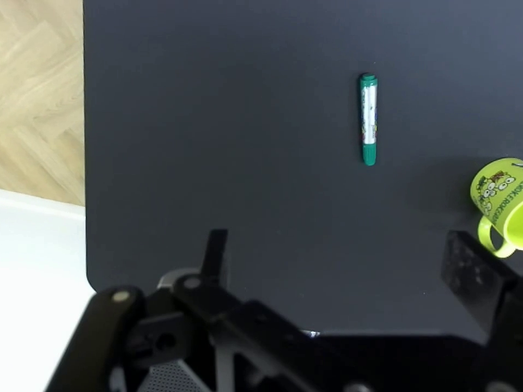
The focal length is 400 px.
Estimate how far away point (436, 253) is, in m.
0.624
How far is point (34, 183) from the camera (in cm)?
147.3
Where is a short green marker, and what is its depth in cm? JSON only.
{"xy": [367, 82], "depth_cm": 47.3}
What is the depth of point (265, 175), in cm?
55.6
